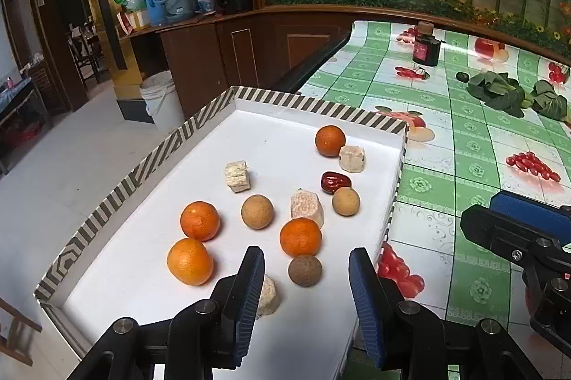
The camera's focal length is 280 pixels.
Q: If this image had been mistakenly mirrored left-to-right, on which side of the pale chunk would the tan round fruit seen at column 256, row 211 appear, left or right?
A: Right
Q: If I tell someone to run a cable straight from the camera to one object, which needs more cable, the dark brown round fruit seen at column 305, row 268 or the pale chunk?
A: The pale chunk
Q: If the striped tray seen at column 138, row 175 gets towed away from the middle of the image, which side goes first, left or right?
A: Left
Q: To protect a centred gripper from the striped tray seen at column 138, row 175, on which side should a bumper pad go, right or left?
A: Left
